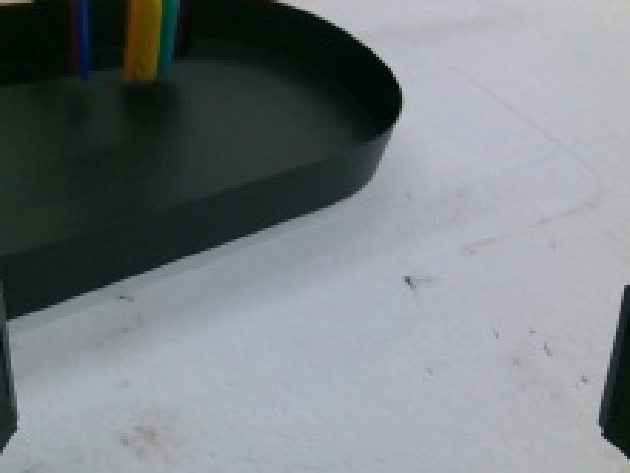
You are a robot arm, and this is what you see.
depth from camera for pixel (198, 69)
33.4 centimetres
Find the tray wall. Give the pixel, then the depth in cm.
(69, 255), 18.9 centimetres
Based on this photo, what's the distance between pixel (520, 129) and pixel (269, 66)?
15.1 centimetres
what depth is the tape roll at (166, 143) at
I don't see the tape roll anywhere in the frame.
